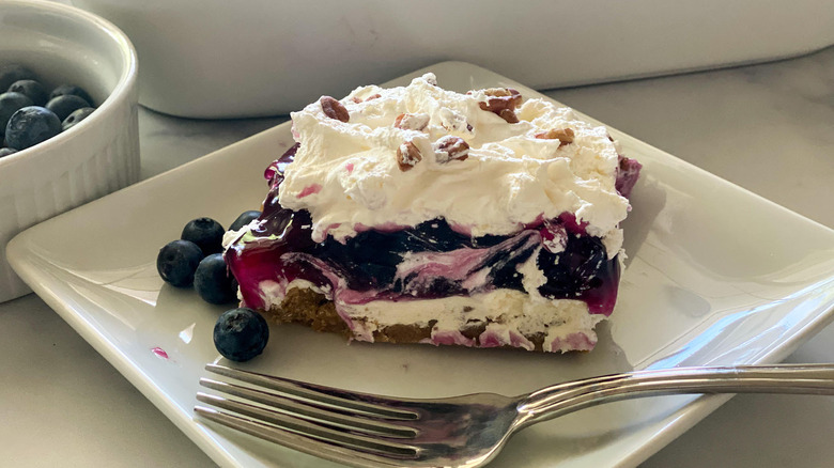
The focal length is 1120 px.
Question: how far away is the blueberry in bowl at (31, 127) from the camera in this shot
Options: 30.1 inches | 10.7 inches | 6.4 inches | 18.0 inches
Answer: 10.7 inches

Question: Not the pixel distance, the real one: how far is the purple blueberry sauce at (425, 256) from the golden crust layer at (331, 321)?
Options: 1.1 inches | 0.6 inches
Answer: 1.1 inches

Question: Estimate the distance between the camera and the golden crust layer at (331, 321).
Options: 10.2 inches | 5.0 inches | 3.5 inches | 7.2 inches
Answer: 10.2 inches

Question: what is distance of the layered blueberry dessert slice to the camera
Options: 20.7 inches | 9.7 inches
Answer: 9.7 inches

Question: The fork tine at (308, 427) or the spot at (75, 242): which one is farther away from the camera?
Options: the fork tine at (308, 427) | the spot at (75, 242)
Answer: the spot at (75, 242)

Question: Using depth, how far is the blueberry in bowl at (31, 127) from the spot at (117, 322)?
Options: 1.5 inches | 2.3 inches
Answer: 2.3 inches

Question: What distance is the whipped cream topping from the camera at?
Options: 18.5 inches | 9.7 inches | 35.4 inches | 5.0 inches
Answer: 9.7 inches

